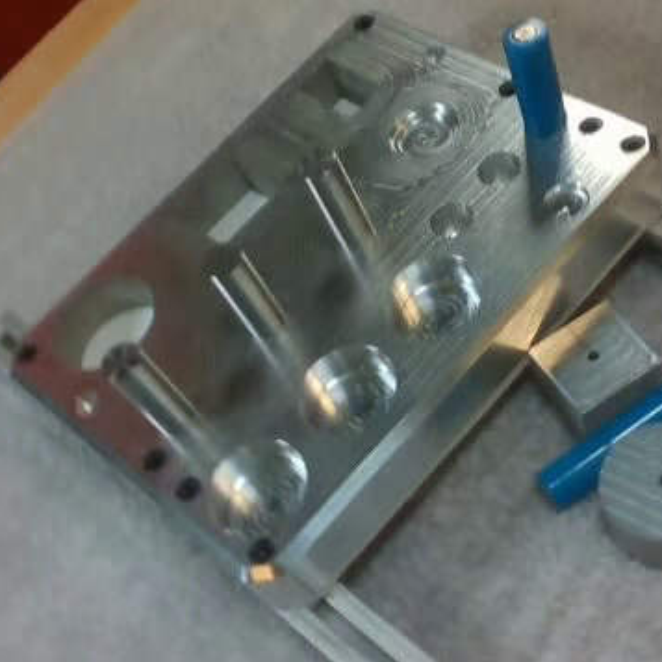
[INFO] the small metal block at column 596, row 368 width estimate: 1.7 in
[INFO] viewer distance to the small metal block at column 596, row 368: 17.7 in
